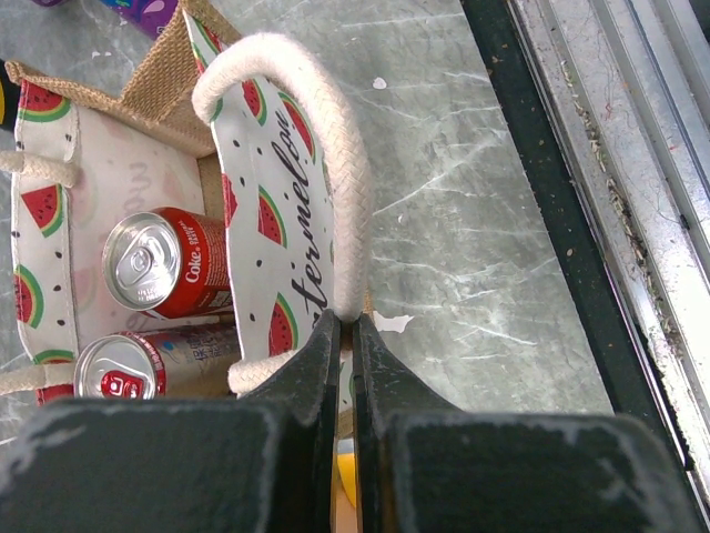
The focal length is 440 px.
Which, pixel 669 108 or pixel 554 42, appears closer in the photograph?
pixel 669 108

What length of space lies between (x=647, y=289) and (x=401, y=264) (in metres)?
0.154

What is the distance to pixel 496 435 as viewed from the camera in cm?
3.4

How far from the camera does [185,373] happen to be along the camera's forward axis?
0.224 meters

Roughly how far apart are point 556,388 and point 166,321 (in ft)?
0.830

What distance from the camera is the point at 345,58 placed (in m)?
0.331

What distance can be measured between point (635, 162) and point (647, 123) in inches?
0.98

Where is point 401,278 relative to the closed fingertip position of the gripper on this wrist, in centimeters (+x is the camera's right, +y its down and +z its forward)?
(3.2, -1.3, 16.0)

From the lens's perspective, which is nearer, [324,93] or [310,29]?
[324,93]

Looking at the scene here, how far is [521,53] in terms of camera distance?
12.12 inches

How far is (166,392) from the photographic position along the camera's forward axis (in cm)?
21.2

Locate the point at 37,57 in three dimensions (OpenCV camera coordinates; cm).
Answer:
(-31.9, -21.4, 43.3)

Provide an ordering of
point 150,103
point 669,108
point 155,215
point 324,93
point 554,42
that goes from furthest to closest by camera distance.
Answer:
point 554,42 → point 669,108 → point 155,215 → point 150,103 → point 324,93

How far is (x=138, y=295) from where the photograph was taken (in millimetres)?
237

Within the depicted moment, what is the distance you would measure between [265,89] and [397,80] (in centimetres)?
12.1

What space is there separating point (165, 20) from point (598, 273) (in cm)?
38.5

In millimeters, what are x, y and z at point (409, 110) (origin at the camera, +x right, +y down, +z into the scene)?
(41, -115, 314)

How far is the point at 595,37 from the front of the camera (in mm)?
278

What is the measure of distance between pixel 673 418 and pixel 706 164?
153 mm

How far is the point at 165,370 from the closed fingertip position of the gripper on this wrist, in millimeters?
118

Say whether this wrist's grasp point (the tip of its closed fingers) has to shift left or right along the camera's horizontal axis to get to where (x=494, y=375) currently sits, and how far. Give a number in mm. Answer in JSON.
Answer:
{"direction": "right", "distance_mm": 92}

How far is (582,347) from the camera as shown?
0.894 feet

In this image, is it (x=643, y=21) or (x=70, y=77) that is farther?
(x=70, y=77)

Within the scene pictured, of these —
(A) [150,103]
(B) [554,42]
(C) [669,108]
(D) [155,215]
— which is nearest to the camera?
(A) [150,103]

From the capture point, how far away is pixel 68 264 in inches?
9.46

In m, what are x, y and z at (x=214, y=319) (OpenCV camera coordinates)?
(-0.093, 0.033, 0.289)

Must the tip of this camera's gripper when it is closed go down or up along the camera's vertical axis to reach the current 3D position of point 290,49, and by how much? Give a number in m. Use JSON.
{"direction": "up", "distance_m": 0.071}
